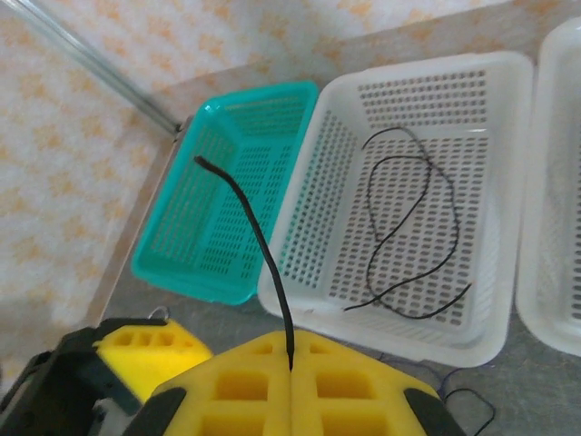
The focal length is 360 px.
Looking at the spot at (x=339, y=401) and the spot at (x=350, y=163), what sits nearer the lens is the spot at (x=339, y=401).
Relative to the camera, the spot at (x=244, y=179) sits at a depth of 68 cm.
The spot at (x=460, y=175) is at a depth of 47 cm.
The camera sees the spot at (x=488, y=329) at a depth of 30 cm.
Comparing the spot at (x=64, y=127) with the spot at (x=208, y=272), the nearer to the camera is the spot at (x=208, y=272).
